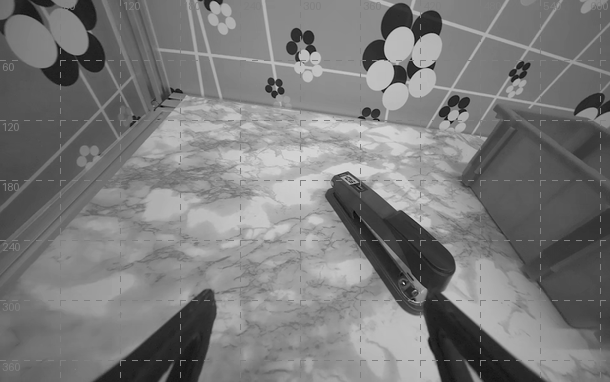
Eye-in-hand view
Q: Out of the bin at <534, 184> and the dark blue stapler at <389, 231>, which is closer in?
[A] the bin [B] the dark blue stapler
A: B
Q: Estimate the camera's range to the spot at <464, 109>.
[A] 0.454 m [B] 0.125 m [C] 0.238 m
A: A
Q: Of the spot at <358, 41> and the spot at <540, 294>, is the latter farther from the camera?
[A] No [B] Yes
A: A
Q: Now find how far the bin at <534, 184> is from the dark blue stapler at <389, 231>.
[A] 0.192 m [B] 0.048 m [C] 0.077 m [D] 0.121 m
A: A
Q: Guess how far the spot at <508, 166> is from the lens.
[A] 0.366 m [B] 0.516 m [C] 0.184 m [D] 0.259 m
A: D
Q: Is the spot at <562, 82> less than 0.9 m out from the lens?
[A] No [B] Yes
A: B
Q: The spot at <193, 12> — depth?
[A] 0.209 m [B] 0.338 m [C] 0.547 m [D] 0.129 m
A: B
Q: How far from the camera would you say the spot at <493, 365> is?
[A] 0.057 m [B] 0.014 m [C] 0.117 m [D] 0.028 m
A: A
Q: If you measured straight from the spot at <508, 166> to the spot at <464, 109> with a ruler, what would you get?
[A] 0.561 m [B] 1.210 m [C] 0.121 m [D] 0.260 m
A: D
